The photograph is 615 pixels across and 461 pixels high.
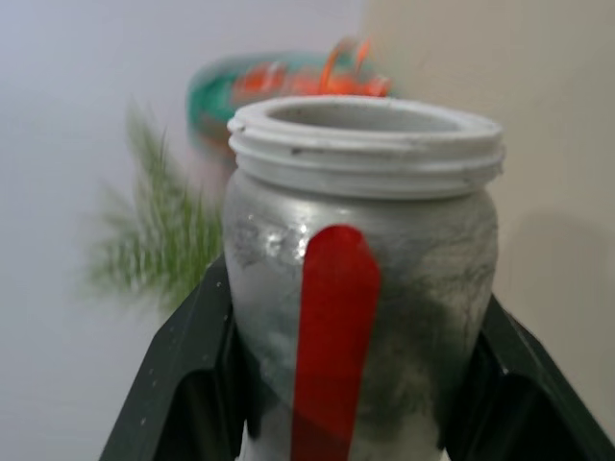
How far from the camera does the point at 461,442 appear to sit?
6.8cm

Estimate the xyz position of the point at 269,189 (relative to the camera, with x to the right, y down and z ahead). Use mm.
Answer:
(-6, -6, 59)

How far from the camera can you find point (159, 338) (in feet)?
0.205

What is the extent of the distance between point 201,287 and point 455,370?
0.152 feet

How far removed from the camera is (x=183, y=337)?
62 mm

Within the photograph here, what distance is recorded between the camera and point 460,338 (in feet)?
0.196

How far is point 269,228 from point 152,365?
28mm

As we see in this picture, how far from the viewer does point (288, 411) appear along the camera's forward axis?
2.43 inches

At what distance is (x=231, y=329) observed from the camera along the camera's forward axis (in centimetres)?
6.4

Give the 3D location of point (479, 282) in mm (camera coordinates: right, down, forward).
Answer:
(27, 8, 60)

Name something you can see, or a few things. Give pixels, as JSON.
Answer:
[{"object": "jar", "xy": [361, 258]}]

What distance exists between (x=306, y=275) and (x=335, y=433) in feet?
0.089

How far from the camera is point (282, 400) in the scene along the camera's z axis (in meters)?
0.061

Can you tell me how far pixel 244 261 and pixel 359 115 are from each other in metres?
0.040

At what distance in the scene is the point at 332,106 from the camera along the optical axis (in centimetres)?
7.7
